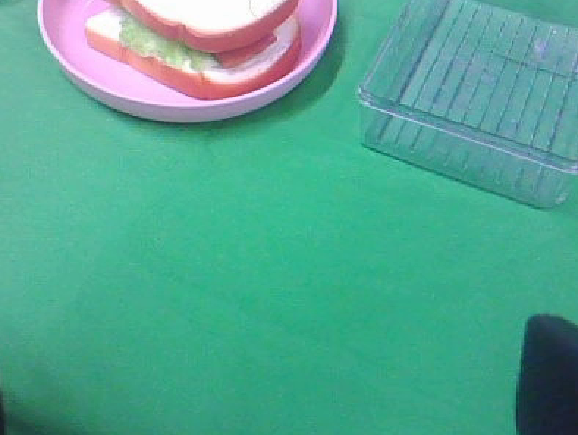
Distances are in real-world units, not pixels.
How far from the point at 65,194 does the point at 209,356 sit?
0.136 m

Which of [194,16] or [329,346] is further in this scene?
[194,16]

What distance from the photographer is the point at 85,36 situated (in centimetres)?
49.5

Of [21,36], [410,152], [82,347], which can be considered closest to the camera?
[82,347]

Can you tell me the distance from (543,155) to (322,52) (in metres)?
0.155

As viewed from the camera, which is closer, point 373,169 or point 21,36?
point 373,169

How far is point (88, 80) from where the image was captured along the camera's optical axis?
44.8cm

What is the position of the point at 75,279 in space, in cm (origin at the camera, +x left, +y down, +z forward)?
(11.7, 3.4, 39.9)

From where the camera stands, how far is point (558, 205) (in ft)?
1.452

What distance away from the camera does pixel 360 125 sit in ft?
1.472

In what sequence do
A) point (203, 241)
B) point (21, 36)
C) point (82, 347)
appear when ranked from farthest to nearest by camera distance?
point (21, 36)
point (203, 241)
point (82, 347)

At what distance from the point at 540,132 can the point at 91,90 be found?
286 mm

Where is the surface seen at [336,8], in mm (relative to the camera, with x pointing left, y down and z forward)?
(-32, -142, 498)

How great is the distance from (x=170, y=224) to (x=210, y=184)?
37 mm

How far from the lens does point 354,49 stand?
0.518 metres

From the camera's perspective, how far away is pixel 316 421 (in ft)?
1.184

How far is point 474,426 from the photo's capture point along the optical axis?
36.3 cm

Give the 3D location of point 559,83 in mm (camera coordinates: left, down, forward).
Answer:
(-182, -91, 508)

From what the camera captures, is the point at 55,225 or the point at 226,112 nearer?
the point at 55,225

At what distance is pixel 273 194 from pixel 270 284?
62 mm

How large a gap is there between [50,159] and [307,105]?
0.168 metres

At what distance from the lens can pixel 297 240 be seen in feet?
1.379

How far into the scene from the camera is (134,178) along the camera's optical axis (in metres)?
0.441
